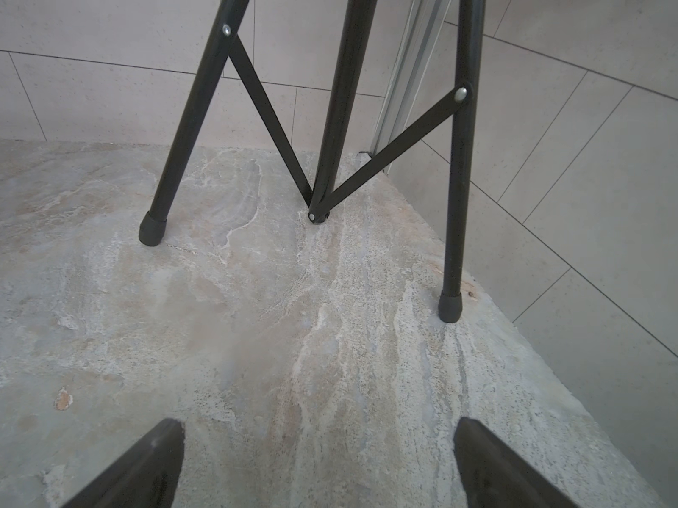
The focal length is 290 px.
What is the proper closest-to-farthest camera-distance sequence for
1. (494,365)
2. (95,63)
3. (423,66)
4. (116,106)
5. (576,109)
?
1. (494,365)
2. (576,109)
3. (95,63)
4. (116,106)
5. (423,66)

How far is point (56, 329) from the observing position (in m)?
0.174

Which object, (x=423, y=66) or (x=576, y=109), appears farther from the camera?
(x=423, y=66)

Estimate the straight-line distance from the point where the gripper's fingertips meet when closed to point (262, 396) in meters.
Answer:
0.099

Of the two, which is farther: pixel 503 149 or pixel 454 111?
pixel 503 149

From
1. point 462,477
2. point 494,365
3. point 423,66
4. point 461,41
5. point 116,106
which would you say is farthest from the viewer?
point 423,66

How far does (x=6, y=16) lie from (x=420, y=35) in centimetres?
45.1

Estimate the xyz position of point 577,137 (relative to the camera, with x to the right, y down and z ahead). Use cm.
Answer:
(20.7, -9.4, 26.7)

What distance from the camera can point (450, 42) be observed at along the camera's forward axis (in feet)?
1.226

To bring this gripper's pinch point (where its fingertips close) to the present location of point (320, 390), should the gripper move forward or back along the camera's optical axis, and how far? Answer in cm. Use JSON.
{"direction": "forward", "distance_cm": 9.4}

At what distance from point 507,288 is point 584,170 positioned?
0.412 feet

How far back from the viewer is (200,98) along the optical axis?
0.184 metres

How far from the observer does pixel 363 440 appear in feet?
0.567

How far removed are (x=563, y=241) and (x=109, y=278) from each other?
15.53 inches

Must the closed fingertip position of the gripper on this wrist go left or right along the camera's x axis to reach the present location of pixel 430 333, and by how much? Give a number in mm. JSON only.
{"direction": "right", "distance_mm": 82}

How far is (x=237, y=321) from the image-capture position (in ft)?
0.684

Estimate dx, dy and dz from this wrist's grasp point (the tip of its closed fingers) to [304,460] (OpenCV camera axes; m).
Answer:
(-0.014, 0.056, 0.064)

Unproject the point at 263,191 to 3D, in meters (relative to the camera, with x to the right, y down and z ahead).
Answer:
(-0.091, -0.068, 0.333)

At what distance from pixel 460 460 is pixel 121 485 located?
3.75 inches

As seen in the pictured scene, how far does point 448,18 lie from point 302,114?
213 mm

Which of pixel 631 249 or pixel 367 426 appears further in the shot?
pixel 631 249

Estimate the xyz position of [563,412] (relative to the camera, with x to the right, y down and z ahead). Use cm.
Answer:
(16.6, 11.1, 22.0)

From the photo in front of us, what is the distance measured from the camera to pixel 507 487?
0.070m

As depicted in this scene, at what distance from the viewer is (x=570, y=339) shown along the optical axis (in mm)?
282

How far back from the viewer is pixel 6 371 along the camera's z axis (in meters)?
0.152

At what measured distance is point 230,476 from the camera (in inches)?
5.68

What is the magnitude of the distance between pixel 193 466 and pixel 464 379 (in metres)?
0.188
